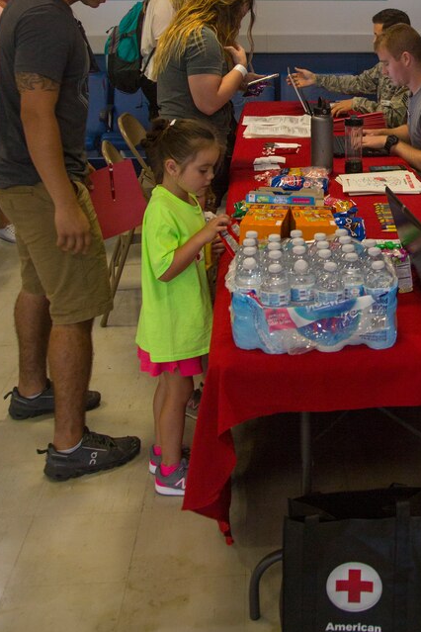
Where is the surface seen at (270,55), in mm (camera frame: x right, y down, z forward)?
(441, -1917, 6109)

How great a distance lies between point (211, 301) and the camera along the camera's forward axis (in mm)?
2597

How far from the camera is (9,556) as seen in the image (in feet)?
7.68

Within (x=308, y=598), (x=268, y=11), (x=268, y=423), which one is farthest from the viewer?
(x=268, y=11)

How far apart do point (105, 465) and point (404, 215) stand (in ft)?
4.23

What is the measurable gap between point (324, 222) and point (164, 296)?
49 centimetres

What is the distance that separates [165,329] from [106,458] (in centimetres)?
61

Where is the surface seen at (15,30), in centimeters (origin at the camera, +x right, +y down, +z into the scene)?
(-53, -78, 226)

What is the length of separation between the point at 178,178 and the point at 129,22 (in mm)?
2648

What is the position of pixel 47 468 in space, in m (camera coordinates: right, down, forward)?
(-0.52, 0.49, 2.69)

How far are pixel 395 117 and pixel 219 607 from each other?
2.66 meters

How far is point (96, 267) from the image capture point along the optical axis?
8.45ft

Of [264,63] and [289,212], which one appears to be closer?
[289,212]

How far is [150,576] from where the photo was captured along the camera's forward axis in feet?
7.32

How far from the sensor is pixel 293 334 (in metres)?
1.80

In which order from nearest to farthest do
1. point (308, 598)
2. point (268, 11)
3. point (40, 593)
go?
1. point (308, 598)
2. point (40, 593)
3. point (268, 11)

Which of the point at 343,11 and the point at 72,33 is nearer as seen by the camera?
the point at 72,33

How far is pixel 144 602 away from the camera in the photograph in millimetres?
2137

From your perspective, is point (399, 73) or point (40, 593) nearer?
point (40, 593)

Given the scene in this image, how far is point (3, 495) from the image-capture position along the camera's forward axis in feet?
8.60

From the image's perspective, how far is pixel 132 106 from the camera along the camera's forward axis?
236 inches

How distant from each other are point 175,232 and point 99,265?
416 millimetres

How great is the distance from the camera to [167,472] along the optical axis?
2.55m
